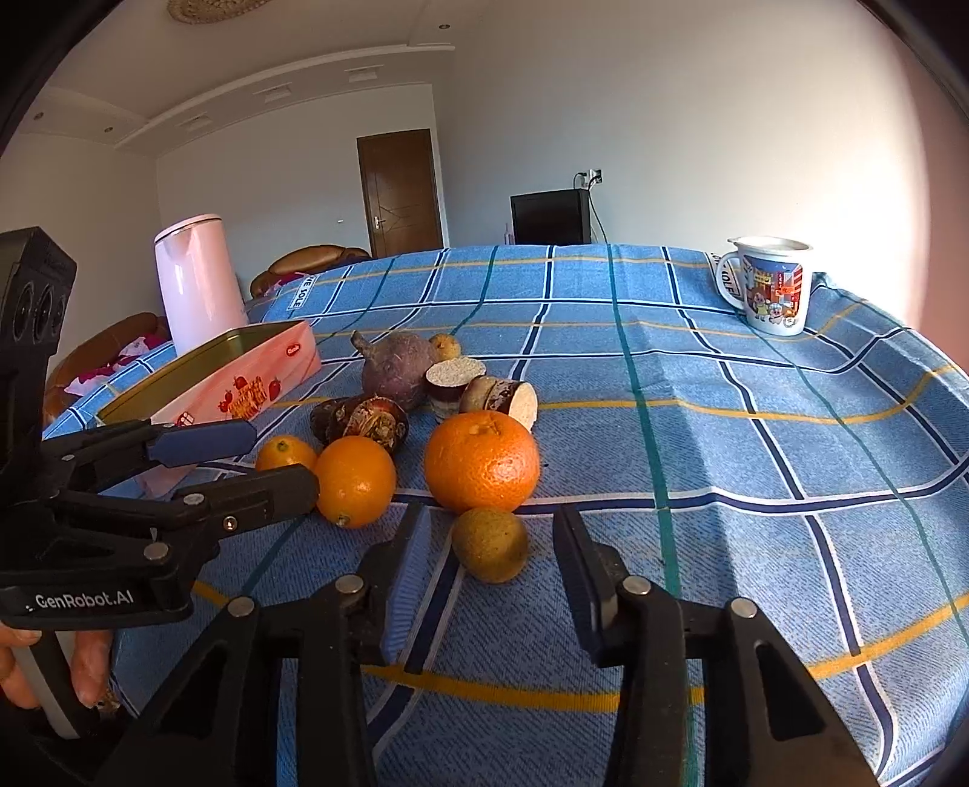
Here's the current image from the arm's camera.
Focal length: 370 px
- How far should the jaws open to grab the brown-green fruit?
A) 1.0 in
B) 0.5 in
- A) 1.0 in
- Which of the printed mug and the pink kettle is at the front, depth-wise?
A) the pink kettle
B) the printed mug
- B) the printed mug
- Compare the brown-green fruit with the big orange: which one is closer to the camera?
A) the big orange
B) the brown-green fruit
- B) the brown-green fruit
